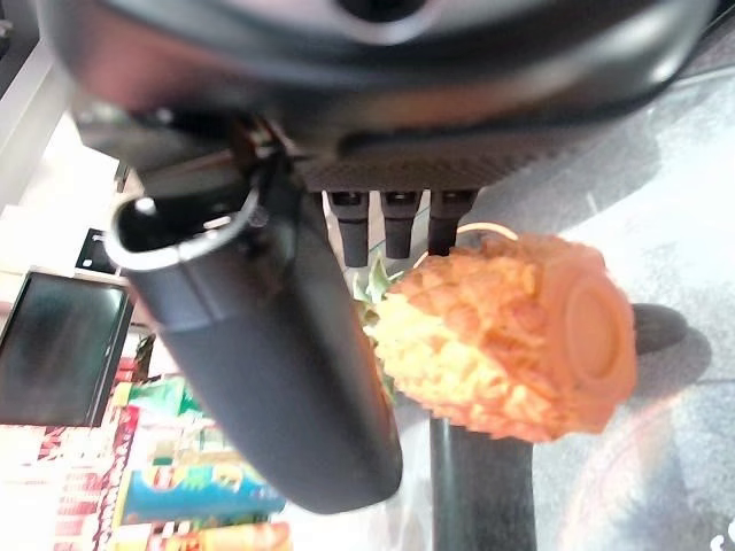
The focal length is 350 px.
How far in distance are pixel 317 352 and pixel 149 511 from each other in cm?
45.5

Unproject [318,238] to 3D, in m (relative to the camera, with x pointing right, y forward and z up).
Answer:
(-0.009, 0.065, 0.009)

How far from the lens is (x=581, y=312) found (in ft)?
0.39

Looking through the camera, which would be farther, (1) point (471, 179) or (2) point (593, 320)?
(2) point (593, 320)

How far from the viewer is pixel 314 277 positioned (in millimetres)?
63

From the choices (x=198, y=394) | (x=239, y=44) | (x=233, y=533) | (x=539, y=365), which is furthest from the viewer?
(x=233, y=533)

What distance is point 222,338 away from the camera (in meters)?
0.06

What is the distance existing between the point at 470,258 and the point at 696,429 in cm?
17.0

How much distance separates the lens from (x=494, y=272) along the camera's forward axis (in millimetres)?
122

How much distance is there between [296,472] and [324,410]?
1.9 centimetres

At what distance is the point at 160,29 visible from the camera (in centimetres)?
4.0

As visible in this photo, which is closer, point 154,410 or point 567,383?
point 567,383

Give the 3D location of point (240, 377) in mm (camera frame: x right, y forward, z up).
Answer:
(-22, 61, -16)

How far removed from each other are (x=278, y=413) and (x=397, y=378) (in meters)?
0.07

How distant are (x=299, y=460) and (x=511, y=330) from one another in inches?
2.95

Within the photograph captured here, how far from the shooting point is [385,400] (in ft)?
0.32

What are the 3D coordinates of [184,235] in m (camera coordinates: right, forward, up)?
(-0.031, 0.060, 0.009)

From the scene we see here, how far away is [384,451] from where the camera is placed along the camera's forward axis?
9.4 centimetres

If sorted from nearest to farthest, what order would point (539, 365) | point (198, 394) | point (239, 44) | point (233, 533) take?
point (239, 44) → point (198, 394) → point (539, 365) → point (233, 533)

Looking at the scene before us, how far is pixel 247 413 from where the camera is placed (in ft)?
0.22

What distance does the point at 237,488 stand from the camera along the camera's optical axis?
1.416 ft

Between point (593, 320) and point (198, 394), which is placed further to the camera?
point (593, 320)
